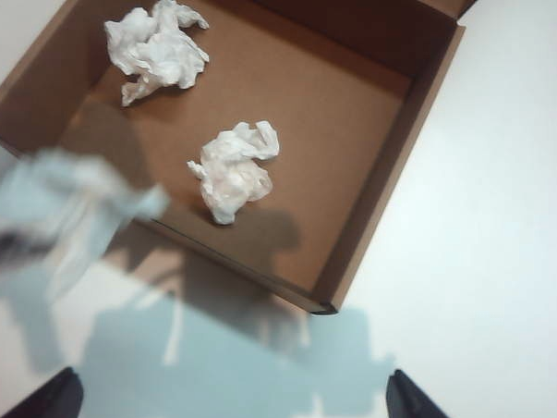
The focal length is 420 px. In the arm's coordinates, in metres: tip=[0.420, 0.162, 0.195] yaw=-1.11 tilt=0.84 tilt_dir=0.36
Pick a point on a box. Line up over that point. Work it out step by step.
Box: pixel (343, 74)
Spot straight below the gripper: (231, 357)
Gap right in the picture ~ 0.069 m
Gap up in the picture ~ 0.193 m
Picture right, in the arm's axes = (cos(yaw), sin(yaw)) = (cos(-1.11), sin(-1.11)) = (0.445, -0.896)
Picture up, in the arm's axes = (-sin(yaw), cos(yaw)) = (0.896, 0.445)
Move = gap right * picture right + gap up * picture up = 0.069 * (0.445, -0.896) + 0.193 * (0.896, 0.445) = (0.204, 0.024) m
Target = tip + move = (0.420, 0.162) + (0.204, 0.024) = (0.624, 0.186) m
Distance to move = sqrt(0.204**2 + 0.024**2) = 0.205 m
Already lined up (within 0.02 m)? 0.205 >= 0.02, so no
